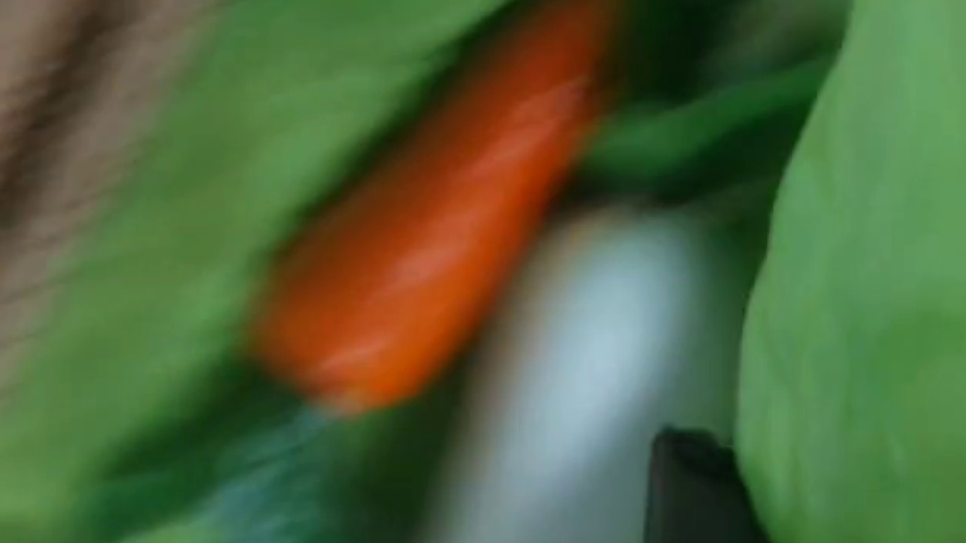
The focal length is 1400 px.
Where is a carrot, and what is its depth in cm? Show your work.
Pixel: (454, 217)
Endpoints: (419, 121), (537, 238)
Span in the image = √((537 - 419)² + (238 - 121)²) = 166 px
True span ≈ 3.6 cm
Depth = focal length · true span / span in the image = 1400 · 3.6 / 166 = 30.4 cm
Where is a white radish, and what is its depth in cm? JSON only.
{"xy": [561, 452], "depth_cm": 29.4}
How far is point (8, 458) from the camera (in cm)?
28.7
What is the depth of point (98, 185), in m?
0.253
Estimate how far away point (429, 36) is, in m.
0.274
